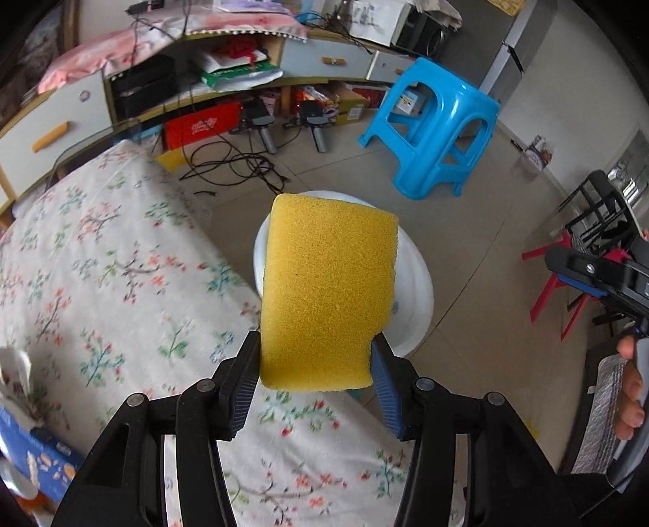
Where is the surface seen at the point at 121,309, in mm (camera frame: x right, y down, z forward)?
(-155, 29, 151)

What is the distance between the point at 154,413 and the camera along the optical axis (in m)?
0.060

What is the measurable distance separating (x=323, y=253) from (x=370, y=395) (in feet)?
1.479

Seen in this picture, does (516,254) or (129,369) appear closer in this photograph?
(129,369)

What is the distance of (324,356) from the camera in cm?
9.7

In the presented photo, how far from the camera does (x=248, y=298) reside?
18.5 centimetres

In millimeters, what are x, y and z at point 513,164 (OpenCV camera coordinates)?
(1796, -996, 1594)

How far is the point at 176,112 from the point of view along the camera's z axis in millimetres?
551

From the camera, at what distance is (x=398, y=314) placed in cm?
25.3

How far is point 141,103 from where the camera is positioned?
428 mm

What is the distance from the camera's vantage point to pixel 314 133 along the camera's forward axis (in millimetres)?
794

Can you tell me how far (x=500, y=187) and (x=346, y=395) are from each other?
164.6cm

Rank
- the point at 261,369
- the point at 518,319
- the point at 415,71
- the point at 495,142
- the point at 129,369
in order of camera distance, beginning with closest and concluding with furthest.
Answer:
the point at 261,369 < the point at 129,369 < the point at 415,71 < the point at 518,319 < the point at 495,142

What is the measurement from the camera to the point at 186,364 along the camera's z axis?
0.148m

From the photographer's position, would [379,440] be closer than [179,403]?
No

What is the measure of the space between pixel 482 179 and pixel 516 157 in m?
1.500

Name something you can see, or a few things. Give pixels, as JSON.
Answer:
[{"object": "tabletop", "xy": [101, 263]}]

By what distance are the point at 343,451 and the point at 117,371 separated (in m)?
0.174
